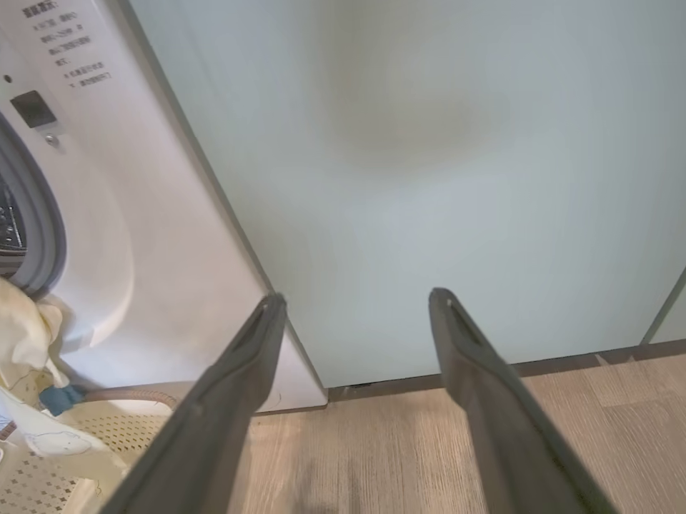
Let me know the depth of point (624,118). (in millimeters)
~234 mm
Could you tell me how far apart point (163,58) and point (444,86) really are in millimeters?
~173 mm
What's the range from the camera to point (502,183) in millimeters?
~268 mm
